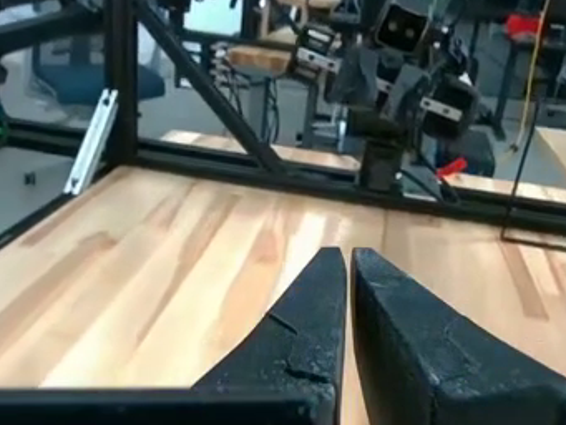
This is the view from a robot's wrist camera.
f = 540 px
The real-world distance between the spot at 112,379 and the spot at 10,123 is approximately 22.4 in.
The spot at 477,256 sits 24.6 in from the camera.
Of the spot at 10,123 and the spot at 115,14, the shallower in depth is the spot at 115,14.
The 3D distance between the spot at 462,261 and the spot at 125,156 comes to 18.3 in.
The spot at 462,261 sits 24.0 in from the camera.
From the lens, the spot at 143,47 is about 28.2 in away.
